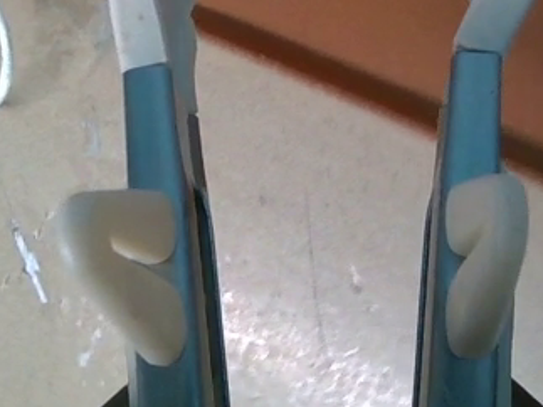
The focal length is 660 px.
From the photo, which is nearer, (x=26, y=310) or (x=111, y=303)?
(x=111, y=303)

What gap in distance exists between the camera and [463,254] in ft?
0.24

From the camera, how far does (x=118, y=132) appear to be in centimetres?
25.3

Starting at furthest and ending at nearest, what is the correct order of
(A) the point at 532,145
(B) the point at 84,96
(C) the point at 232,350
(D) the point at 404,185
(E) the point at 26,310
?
1. (E) the point at 26,310
2. (B) the point at 84,96
3. (C) the point at 232,350
4. (D) the point at 404,185
5. (A) the point at 532,145

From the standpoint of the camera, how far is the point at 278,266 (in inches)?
8.96

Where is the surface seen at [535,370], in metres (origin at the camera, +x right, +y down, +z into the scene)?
(0.078, 0.049, 0.192)

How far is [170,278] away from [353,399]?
0.514 feet

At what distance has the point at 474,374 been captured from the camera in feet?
0.24

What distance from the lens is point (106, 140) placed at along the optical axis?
256mm

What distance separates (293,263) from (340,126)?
49 millimetres

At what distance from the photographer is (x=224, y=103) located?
0.23 m

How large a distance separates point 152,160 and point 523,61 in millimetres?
135

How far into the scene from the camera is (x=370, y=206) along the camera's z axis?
210 mm

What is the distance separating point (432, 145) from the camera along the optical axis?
19.9cm

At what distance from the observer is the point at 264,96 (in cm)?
22.4

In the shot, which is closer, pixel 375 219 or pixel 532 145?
pixel 532 145

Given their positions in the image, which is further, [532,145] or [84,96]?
[84,96]

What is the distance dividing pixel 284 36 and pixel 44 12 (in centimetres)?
10.9

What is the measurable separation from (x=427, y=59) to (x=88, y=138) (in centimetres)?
13.7

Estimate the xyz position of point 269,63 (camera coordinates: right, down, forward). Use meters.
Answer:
(0.000, -0.045, 0.212)

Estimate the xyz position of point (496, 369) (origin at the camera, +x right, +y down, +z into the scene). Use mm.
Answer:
(25, 18, 73)

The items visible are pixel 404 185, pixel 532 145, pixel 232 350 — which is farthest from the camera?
pixel 232 350

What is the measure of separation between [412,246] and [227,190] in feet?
0.22
